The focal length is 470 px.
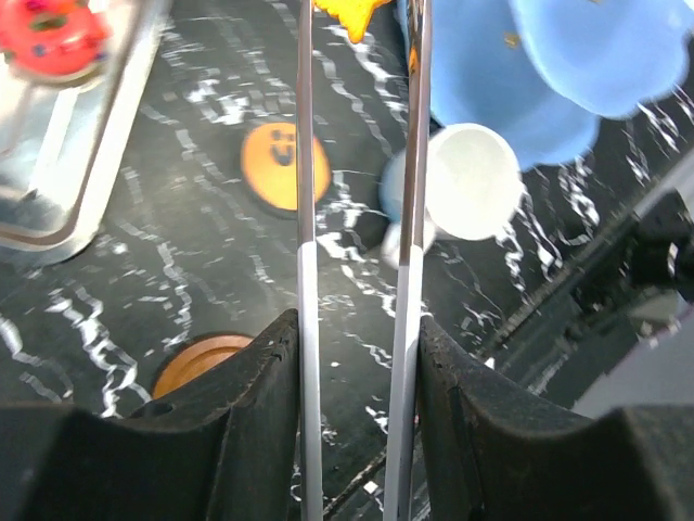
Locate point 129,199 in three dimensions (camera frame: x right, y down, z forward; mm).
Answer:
(-163, -46, 357)

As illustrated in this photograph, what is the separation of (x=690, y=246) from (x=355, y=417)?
35.6cm

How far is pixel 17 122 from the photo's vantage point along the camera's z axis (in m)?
0.33

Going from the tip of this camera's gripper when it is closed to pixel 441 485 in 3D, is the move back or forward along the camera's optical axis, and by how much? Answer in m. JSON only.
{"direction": "back", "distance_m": 0.062}

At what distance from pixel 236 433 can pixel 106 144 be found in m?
0.34

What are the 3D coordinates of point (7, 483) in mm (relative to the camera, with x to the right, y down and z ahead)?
(-23, 15, 32)

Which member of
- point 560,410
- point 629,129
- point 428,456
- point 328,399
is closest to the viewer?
point 560,410

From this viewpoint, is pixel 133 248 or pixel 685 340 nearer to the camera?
pixel 133 248

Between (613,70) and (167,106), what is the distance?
1.176 feet

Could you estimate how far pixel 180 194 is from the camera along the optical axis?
0.37 metres

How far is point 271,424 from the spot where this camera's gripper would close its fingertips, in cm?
6.2

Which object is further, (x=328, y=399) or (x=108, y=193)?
(x=328, y=399)

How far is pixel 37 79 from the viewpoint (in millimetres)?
334

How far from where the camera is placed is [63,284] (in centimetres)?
34.4

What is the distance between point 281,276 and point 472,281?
0.623 feet

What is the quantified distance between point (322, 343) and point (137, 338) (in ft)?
0.48

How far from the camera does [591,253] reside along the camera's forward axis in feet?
1.68

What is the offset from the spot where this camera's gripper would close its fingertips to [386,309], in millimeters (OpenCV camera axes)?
(33, 26, 282)

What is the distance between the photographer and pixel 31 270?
338 mm

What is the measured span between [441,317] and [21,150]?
0.36 meters

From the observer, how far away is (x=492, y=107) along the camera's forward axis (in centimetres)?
45.8

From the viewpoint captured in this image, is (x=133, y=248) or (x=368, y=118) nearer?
(x=133, y=248)

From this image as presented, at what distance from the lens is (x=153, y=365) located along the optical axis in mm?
366

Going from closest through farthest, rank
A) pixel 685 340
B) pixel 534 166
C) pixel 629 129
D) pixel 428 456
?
pixel 428 456, pixel 534 166, pixel 629 129, pixel 685 340

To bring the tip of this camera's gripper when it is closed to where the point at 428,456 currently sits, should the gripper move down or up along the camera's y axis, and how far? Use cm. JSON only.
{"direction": "down", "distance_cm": 2.5}

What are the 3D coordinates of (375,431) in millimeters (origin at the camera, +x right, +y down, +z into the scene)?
(27, 158, 431)

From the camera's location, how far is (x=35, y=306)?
0.34m
